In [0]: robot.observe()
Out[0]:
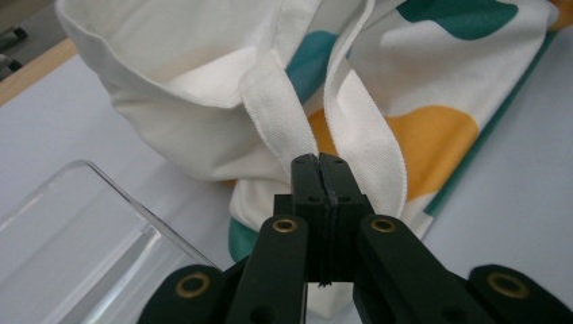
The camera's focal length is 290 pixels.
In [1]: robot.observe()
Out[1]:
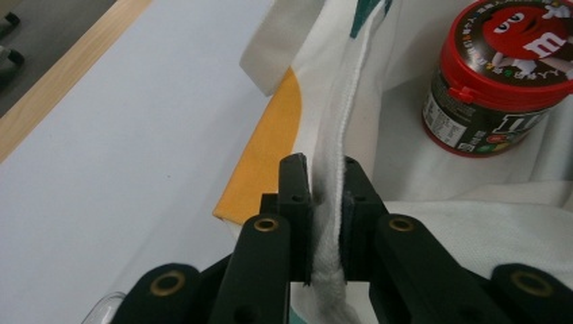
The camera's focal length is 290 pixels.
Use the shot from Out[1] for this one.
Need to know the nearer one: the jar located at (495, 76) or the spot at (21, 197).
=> jar located at (495, 76)
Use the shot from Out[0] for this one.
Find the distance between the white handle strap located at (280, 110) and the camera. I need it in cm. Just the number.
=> 12.1
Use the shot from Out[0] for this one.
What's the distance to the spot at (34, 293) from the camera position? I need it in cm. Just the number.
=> 19.4
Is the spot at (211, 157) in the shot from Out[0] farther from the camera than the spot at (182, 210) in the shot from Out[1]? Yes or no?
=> no
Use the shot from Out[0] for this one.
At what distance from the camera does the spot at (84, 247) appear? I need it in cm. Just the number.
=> 20.7
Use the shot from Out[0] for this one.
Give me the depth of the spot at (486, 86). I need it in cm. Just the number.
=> 19.6
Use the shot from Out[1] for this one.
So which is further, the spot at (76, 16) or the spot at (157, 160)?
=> spot at (76, 16)
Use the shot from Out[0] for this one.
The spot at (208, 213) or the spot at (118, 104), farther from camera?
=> spot at (208, 213)
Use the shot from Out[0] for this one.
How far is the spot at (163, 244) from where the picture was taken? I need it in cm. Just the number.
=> 19.9
